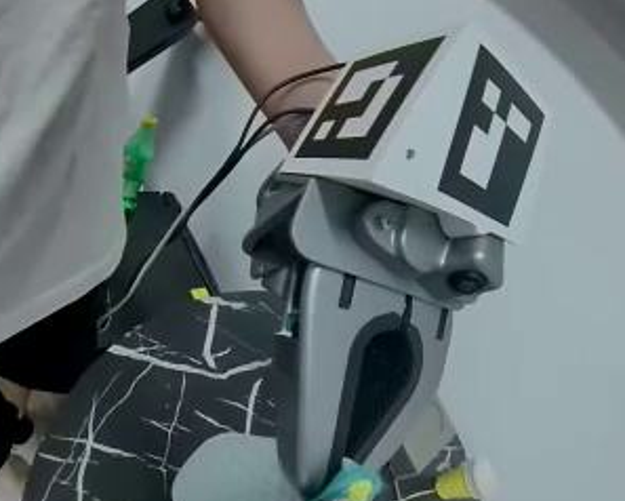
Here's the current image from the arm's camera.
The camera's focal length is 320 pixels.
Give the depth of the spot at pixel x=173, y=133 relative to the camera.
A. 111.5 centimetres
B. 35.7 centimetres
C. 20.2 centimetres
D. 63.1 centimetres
A

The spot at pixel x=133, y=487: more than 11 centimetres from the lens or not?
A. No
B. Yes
B

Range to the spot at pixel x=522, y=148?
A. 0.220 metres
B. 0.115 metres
B

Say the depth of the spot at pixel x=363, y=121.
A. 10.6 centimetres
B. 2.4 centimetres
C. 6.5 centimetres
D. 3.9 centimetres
A

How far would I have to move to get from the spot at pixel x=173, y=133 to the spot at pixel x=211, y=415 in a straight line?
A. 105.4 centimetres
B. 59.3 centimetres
A

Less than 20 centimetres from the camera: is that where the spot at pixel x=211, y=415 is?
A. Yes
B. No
B

